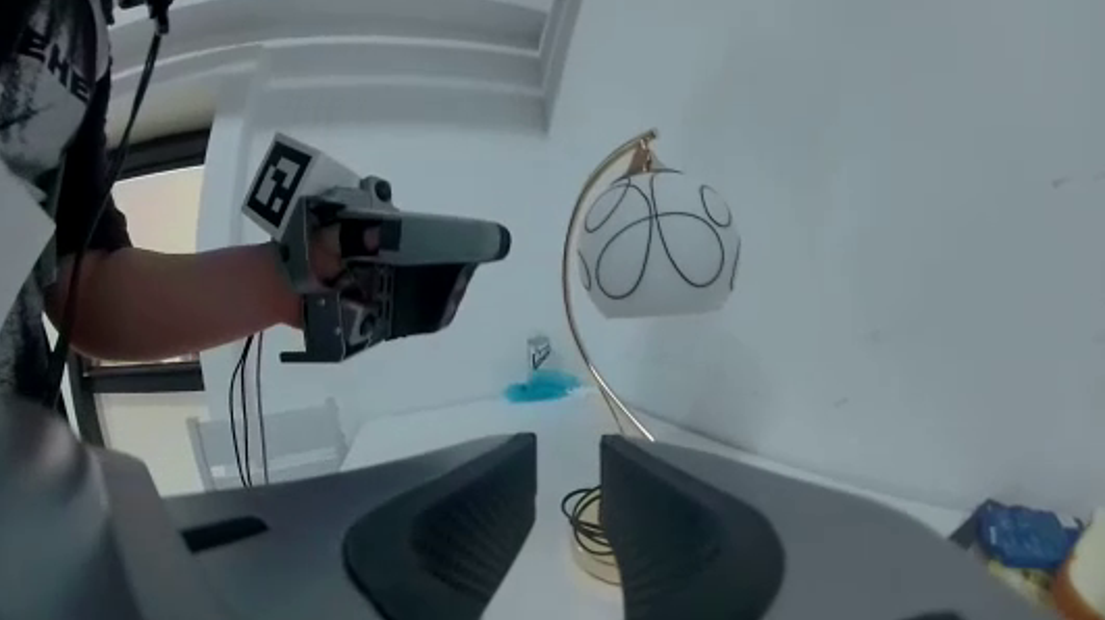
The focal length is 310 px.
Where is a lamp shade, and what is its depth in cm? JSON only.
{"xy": [656, 242], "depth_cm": 20.5}
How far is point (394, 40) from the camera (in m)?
0.686
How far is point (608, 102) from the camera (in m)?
0.612
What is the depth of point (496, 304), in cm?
80.9
